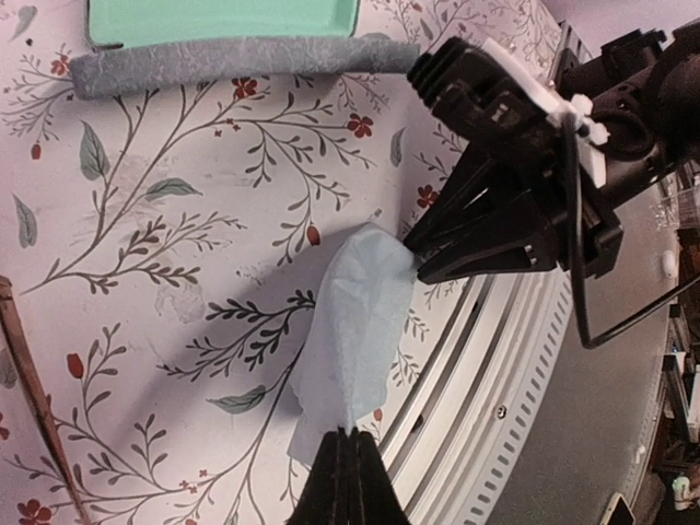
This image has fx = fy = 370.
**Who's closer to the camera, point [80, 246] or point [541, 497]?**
point [80, 246]

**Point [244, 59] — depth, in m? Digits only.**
0.127

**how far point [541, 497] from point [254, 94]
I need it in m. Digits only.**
0.387

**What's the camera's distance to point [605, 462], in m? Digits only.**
0.328

